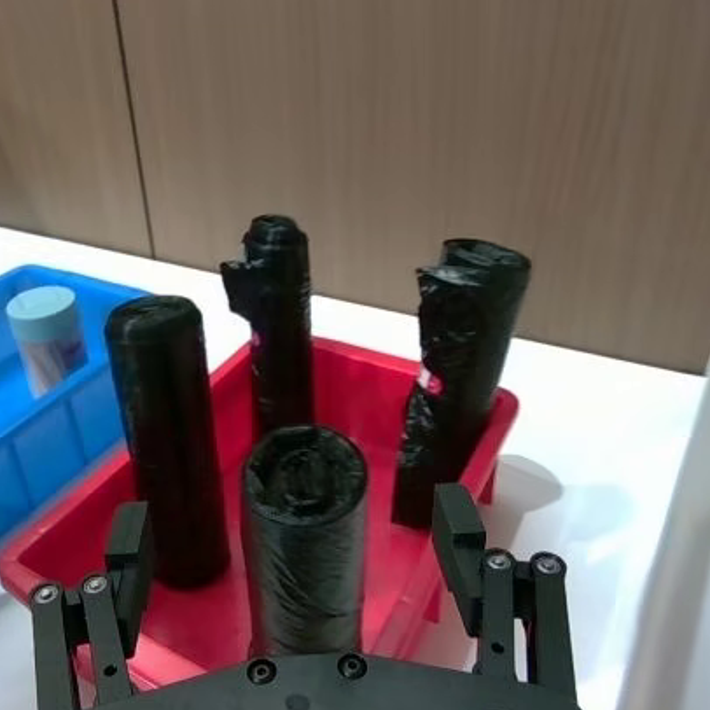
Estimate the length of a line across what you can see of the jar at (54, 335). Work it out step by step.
True span ≈ 4.7 cm
Opposite edges: (19, 348), (82, 326)
Span in pixels = √((82 - 19)² + (348 - 326)²) = 67 px
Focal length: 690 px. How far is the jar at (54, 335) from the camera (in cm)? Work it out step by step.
Depth = focal length · true span / span in pixels = 690 · 4.7 / 67 = 48.4 cm
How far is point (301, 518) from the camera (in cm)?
20.2
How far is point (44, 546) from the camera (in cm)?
32.4
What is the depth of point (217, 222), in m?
0.698
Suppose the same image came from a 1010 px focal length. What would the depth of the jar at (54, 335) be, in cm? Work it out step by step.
Depth = focal length · true span / span in pixels = 1010 · 4.7 / 67 = 70.9 cm
